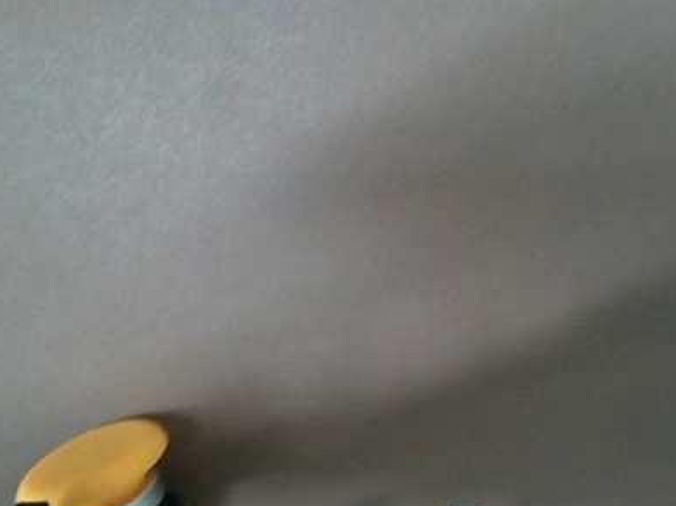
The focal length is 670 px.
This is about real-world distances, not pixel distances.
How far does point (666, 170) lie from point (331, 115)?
79mm

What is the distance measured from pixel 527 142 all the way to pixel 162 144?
8.9cm

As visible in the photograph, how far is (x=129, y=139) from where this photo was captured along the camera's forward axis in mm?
169

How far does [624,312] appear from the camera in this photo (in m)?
0.166

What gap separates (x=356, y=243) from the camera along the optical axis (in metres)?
0.169

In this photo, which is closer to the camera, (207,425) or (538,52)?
(538,52)

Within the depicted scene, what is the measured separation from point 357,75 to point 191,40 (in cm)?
4.2

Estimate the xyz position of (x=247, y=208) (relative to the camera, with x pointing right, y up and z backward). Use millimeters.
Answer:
(-23, 11, -170)

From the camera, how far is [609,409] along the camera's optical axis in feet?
0.560

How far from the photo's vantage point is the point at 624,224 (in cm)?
16.3

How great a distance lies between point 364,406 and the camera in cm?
17.6

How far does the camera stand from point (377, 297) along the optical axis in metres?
0.171

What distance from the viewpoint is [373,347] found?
173 mm

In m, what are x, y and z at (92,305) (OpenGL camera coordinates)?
(-0.067, -0.014, -0.178)

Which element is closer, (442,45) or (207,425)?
(442,45)

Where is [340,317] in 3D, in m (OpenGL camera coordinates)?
(0.000, -0.017, -0.173)

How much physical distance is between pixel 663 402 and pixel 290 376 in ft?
0.307

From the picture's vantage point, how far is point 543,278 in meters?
0.166

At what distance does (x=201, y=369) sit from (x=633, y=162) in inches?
4.69
